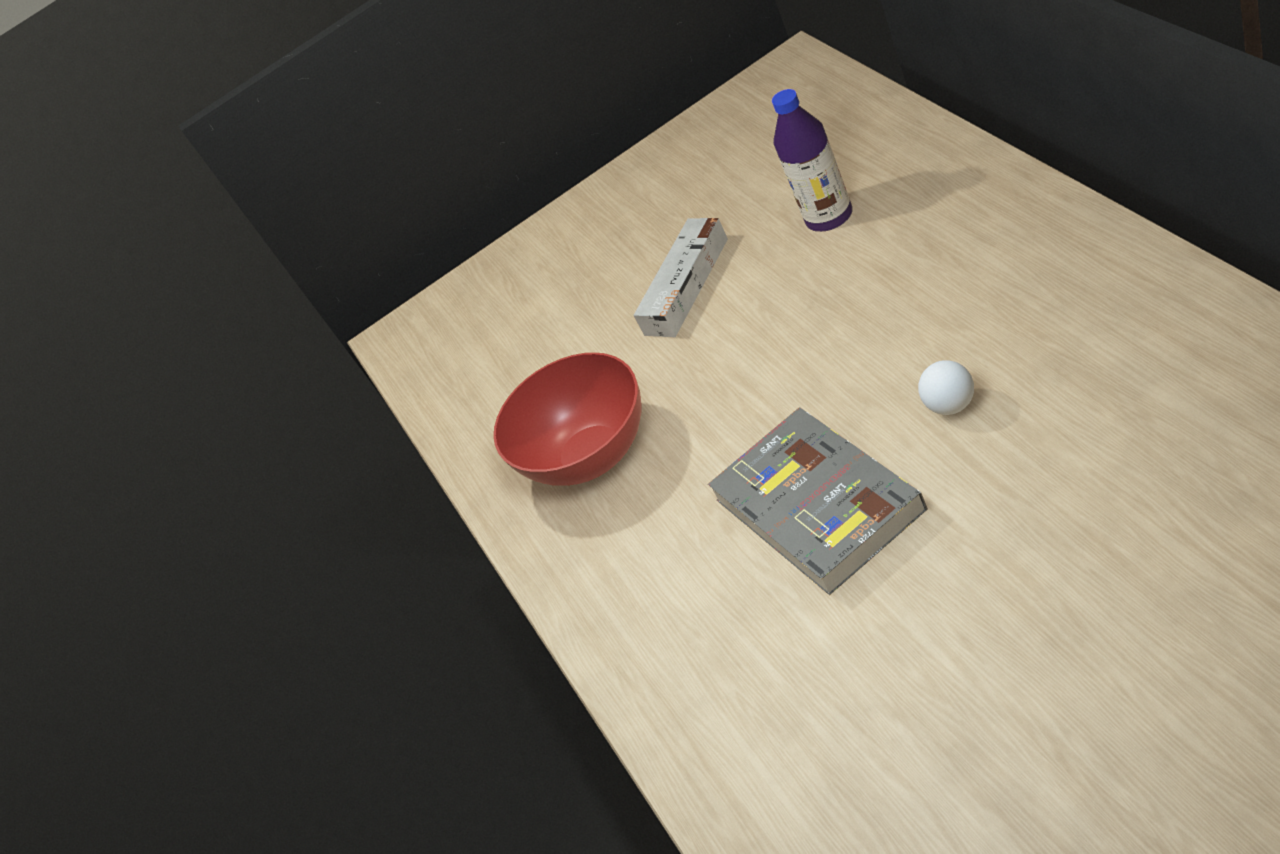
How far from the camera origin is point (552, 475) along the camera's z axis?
5.067 feet

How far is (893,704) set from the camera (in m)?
1.268

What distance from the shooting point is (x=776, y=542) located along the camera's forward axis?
4.652 ft

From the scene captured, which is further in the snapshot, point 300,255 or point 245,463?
point 245,463

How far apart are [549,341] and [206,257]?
80.50 inches

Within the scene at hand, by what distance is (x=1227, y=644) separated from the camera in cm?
118.4

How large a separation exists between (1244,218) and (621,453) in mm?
786

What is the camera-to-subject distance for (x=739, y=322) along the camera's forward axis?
5.555 ft

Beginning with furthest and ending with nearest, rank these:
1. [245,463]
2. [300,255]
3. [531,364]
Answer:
1. [245,463]
2. [300,255]
3. [531,364]

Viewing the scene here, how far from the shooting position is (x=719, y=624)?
4.603 feet

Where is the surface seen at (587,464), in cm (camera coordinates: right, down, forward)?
(-5.8, 4.1, 153.6)

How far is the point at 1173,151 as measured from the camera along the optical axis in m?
1.692

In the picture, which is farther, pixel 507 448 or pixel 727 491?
pixel 507 448

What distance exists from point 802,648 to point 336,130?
1006 mm

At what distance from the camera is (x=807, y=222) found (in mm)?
1750

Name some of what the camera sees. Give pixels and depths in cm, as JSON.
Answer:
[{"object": "ball", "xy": [946, 387], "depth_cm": 143.0}, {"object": "bottle", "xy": [809, 165], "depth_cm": 167.3}]

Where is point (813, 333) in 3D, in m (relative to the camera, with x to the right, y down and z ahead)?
(0.202, -0.109, 1.631)

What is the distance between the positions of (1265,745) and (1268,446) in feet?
1.011
